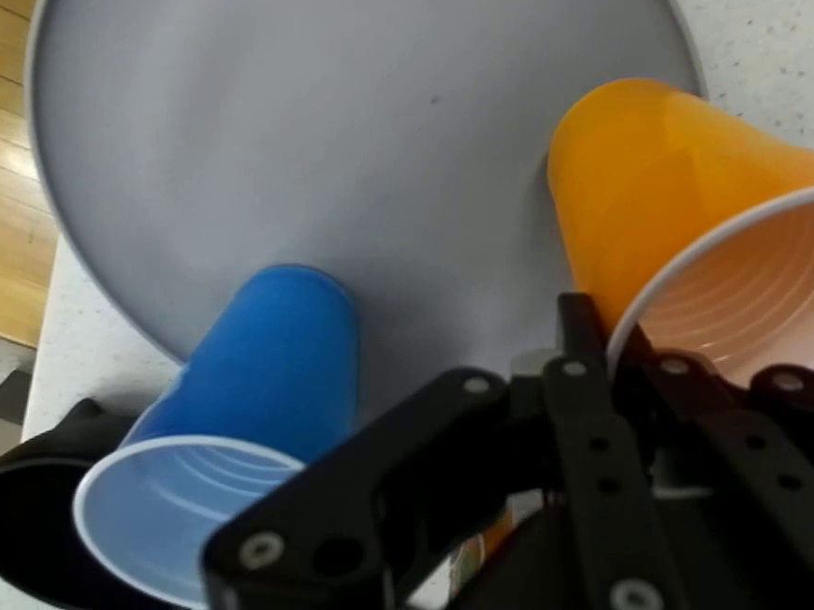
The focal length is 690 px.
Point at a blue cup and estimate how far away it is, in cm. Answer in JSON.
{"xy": [254, 412], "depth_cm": 21.0}
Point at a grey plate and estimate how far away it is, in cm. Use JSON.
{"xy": [303, 92], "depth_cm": 26.7}
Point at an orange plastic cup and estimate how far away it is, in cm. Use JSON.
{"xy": [773, 257], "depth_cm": 19.7}
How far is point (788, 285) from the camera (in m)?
0.195
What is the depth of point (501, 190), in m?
0.285
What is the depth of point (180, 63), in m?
0.263
